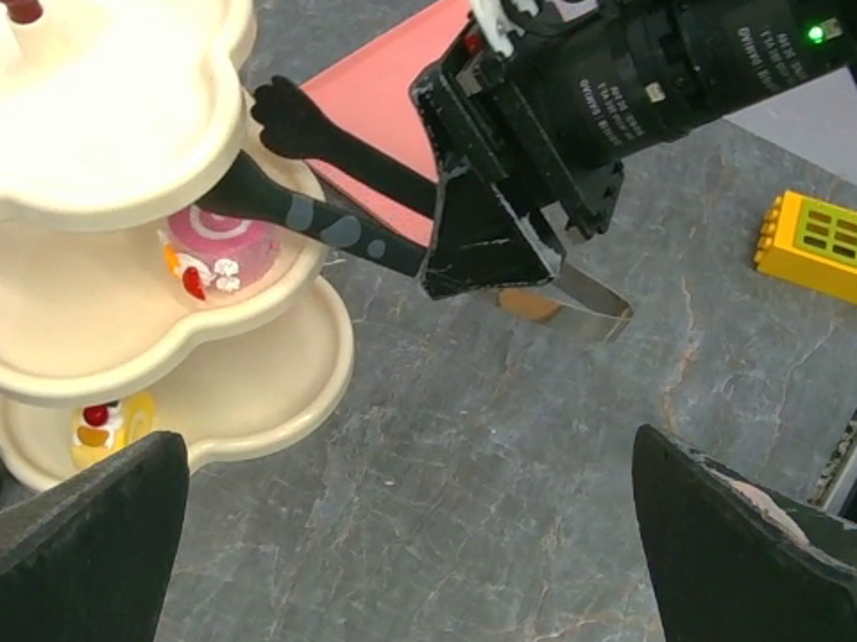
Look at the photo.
Prompt: Suppose someone at the camera is told the bottom tier is rightward of the yellow toy pastry. Were they told the truth?
Response: yes

Prompt: From the camera's view, which of the two is not the leftmost: the yellow toy pastry or the bottom tier?
Response: the bottom tier

